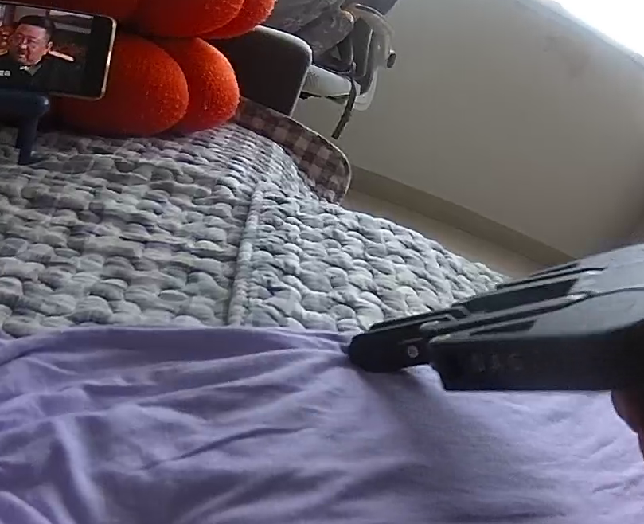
From the viewpoint of this photo, pixel [150, 503] is 16 cm away.
Seen from the camera, pixel [457, 160] lies at a depth of 248 cm.
Looking at pixel [639, 420] and pixel [211, 85], the camera sits closer to pixel [639, 420].
The vector from pixel [639, 420] to pixel [543, 105] has a length of 246 cm.
Of pixel [217, 163] and pixel [137, 303], the one in front from the camera's view is pixel [137, 303].
Along the camera's viewing axis, pixel [543, 105] is 239 cm out.
The actual distance between pixel [211, 85] and pixel [150, 503] is close to 53 cm.
